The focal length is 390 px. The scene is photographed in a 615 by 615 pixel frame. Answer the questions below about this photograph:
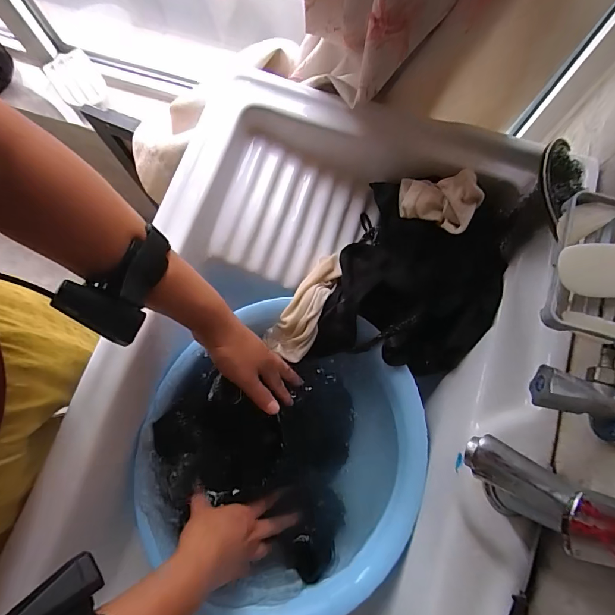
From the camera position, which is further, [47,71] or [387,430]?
[47,71]

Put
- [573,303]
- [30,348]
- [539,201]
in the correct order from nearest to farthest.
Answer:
1. [573,303]
2. [30,348]
3. [539,201]

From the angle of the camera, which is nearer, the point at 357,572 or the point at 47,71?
the point at 357,572

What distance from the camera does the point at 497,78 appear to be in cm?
46.3

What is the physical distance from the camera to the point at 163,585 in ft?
1.122

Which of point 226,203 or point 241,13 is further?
point 241,13

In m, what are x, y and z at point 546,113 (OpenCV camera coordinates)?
(0.390, -0.315, 0.628)

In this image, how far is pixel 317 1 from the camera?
408 mm

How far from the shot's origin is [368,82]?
1.391 feet

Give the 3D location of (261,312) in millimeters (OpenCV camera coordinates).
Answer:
(-60, 7, 511)

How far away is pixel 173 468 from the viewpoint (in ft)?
1.515

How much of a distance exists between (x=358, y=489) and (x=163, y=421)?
0.273 metres

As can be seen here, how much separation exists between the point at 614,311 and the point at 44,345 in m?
0.545

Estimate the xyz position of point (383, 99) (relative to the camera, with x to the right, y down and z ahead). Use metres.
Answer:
(0.097, -0.266, 0.494)

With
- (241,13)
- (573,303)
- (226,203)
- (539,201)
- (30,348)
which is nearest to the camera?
(573,303)

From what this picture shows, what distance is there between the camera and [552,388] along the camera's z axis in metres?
0.315

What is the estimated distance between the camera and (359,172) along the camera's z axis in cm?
55.4

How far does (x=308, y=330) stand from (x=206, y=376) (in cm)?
14.2

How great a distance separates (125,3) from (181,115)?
1.498 feet

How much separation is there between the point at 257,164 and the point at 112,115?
15.83 inches

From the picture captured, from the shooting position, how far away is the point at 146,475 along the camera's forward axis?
1.507ft

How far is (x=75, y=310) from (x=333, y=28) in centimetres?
41.5

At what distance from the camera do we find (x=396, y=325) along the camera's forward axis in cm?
49.4
